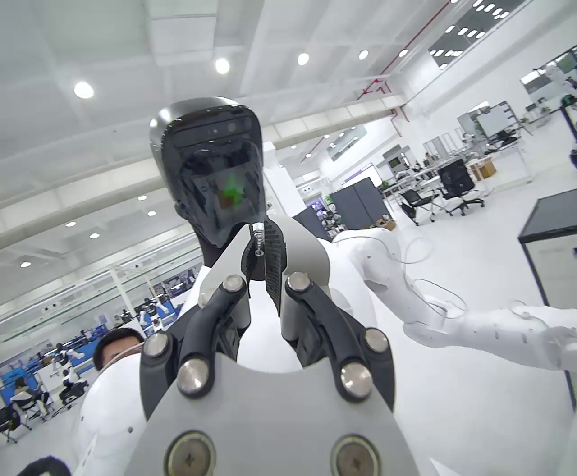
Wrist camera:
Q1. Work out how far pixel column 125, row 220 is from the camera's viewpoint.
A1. 5963 mm

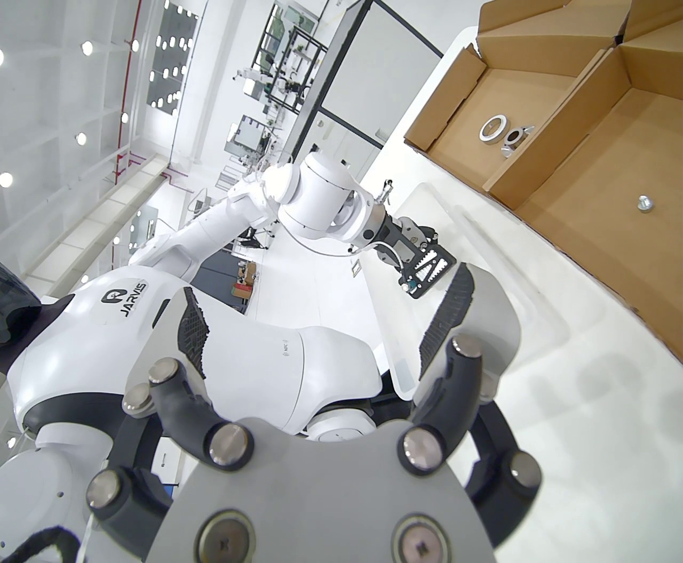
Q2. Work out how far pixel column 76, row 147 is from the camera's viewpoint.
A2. 4229 mm

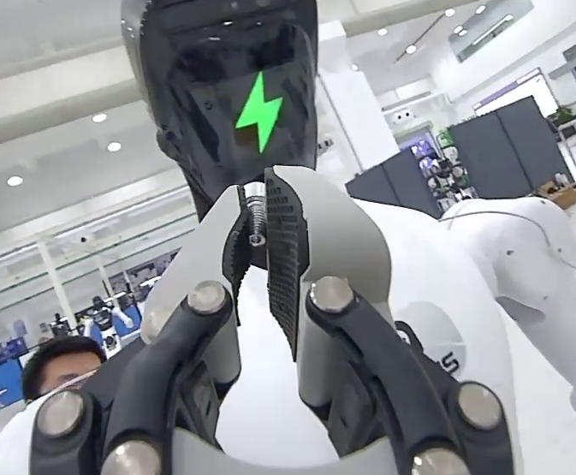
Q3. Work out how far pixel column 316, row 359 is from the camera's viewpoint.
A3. 90 mm

